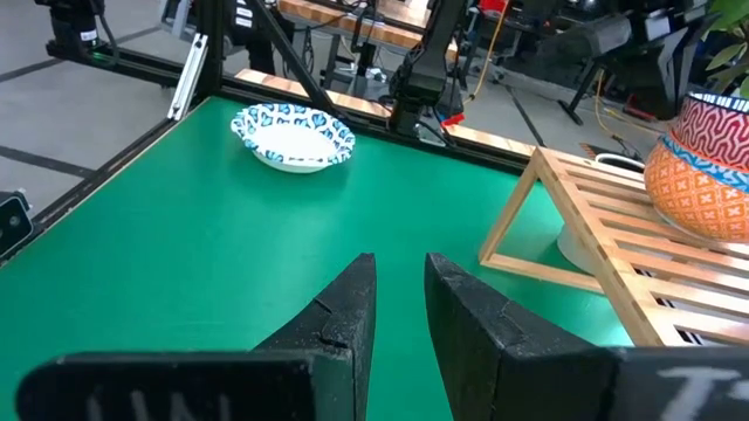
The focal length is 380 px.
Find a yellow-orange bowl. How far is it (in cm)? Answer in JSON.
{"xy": [700, 204], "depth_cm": 29.6}
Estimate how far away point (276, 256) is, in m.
0.417
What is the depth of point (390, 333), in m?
0.373
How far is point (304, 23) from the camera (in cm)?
159.5
